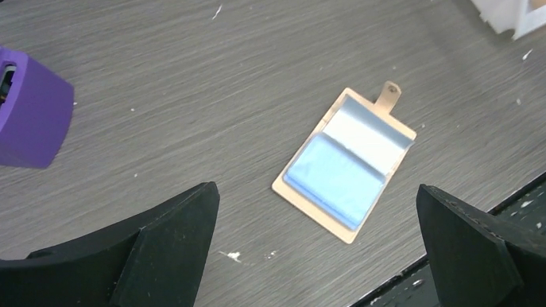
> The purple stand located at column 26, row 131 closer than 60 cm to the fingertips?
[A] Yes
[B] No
A
